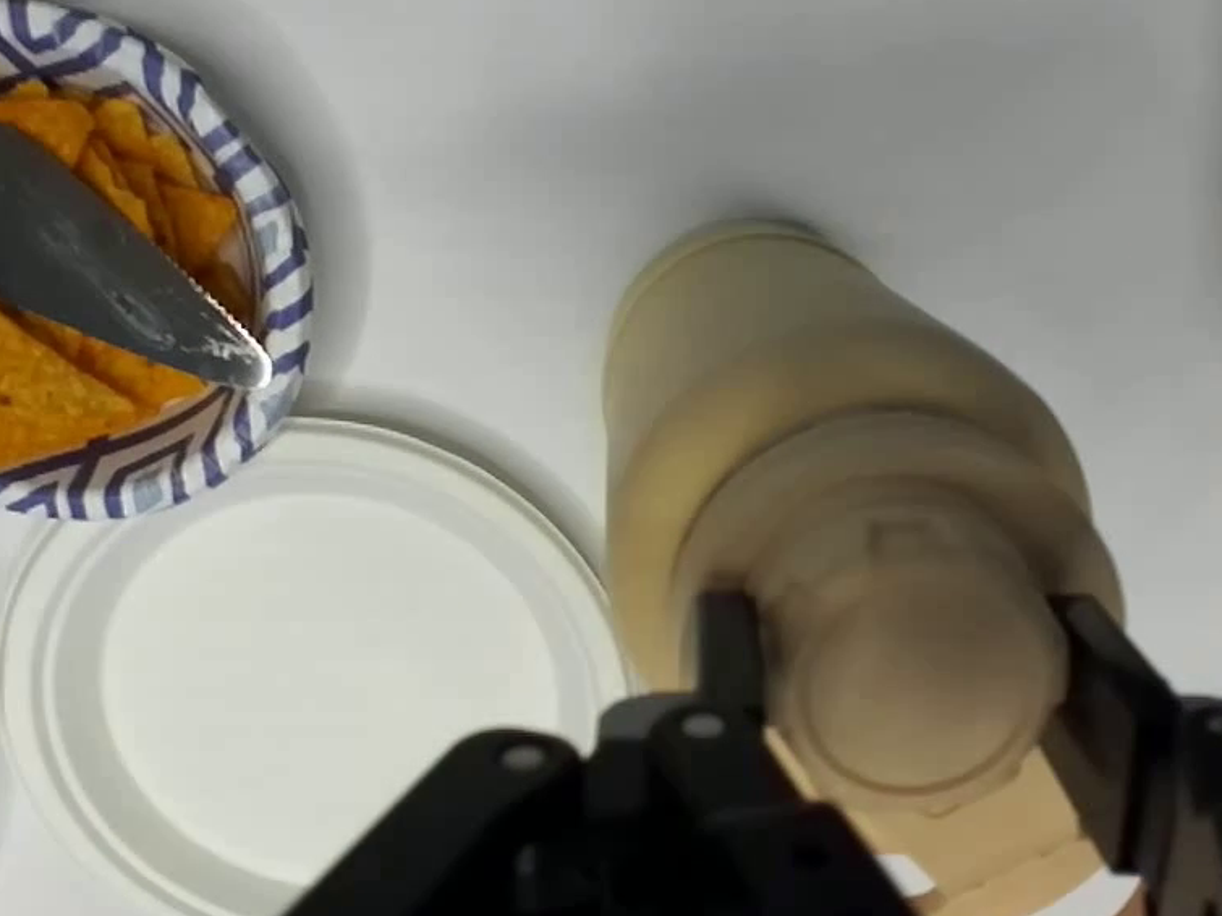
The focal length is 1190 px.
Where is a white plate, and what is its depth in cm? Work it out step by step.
Position in the image: (272, 638)
Edges: (31, 797), (542, 515)
Span in pixels = √((542 − 31)² + (797 − 515)²) = 584 px
Physical span ≈ 21.5 cm
Distance = focal length × physical span ÷ span in pixels = 1190 × 21.5 ÷ 584 = 43.8 cm
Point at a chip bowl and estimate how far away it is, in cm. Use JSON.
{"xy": [13, 39], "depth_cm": 32.6}
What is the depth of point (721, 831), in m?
0.100
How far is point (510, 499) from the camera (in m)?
0.396
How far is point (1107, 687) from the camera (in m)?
0.140
